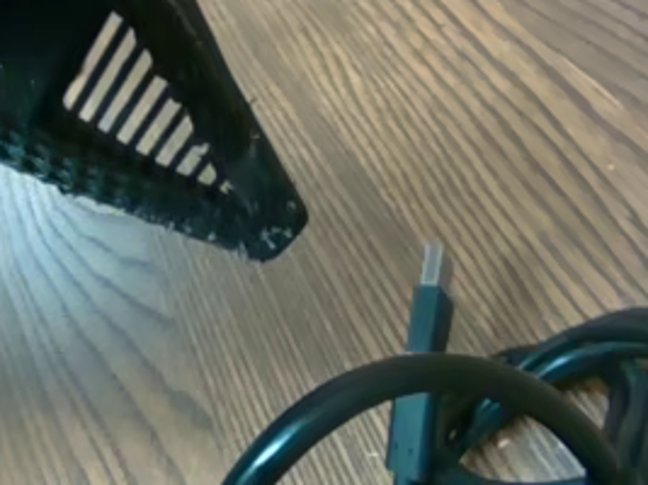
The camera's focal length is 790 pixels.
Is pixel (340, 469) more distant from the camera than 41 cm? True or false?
false

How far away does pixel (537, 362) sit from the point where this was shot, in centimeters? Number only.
20.7

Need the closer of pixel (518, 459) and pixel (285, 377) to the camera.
pixel (518, 459)

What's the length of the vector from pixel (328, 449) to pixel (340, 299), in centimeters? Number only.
5.1

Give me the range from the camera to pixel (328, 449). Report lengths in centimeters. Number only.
24.2

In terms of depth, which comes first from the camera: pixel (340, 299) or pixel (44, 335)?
pixel (340, 299)

